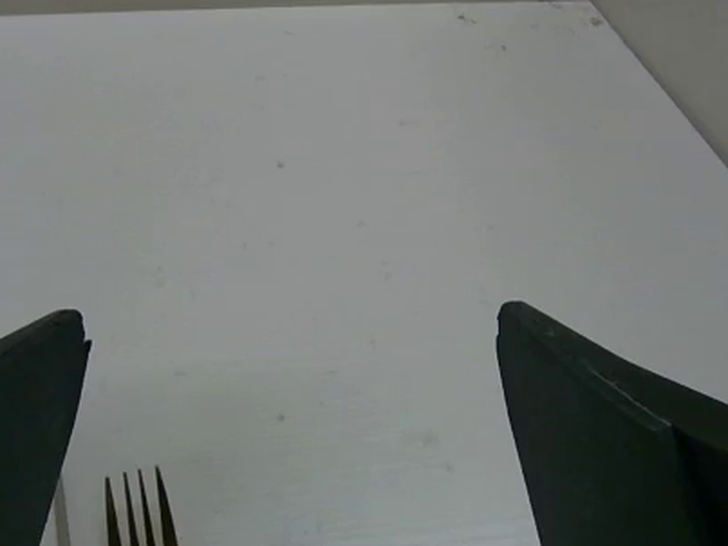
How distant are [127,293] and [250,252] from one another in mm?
62

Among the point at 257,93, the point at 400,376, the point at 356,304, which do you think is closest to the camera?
the point at 400,376

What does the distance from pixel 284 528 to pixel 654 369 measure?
17.9 centimetres

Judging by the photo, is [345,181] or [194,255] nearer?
[194,255]

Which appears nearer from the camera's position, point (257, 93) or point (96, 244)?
point (96, 244)

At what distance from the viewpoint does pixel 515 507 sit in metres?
0.279

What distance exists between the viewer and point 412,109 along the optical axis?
0.436 meters

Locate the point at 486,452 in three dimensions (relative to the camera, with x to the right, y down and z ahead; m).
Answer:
(0.049, 0.071, 0.293)

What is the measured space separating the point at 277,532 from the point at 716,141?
356 mm

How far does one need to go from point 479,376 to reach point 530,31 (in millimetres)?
303

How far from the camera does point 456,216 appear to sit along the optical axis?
0.380 meters

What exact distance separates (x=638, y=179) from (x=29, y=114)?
353 mm

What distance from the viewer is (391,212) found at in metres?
0.376

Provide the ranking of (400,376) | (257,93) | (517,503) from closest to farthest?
1. (517,503)
2. (400,376)
3. (257,93)

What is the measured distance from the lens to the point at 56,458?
0.426 feet

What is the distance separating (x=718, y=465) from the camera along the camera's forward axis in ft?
0.237

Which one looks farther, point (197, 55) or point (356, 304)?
point (197, 55)

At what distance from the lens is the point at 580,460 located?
0.108m

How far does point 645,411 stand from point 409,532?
0.638ft

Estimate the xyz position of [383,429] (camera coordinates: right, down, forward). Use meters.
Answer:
(0.008, 0.063, 0.294)

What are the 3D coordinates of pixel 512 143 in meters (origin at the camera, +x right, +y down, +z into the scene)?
(0.087, -0.077, 0.425)

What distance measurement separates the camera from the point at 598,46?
0.509 metres

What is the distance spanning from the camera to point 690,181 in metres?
0.421
